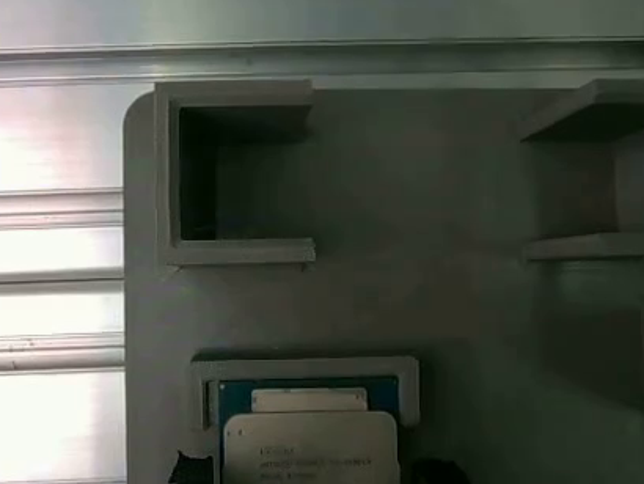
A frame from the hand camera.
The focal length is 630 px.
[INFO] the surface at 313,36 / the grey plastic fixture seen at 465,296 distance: 3.3 inches
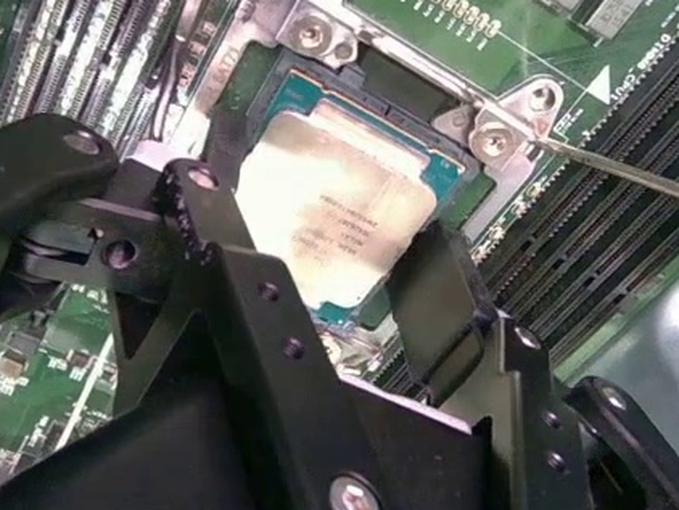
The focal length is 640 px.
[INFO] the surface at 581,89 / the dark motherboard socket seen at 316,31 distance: 2.4 inches
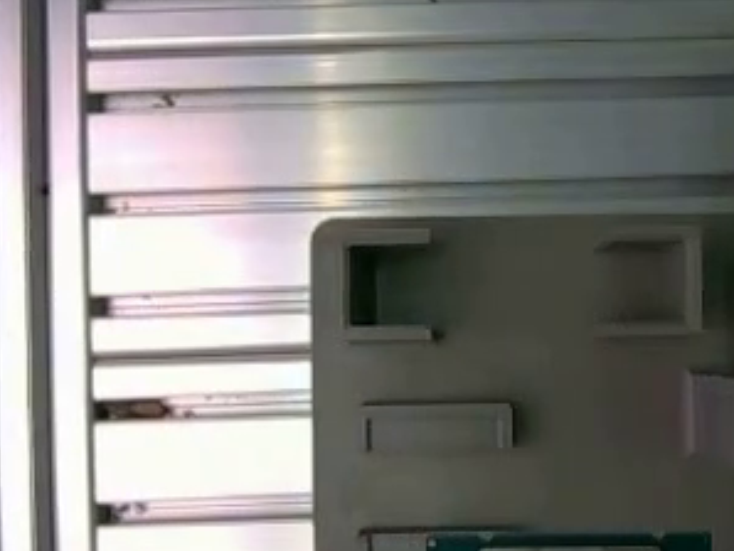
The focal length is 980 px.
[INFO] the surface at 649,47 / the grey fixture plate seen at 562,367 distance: 5.1 inches
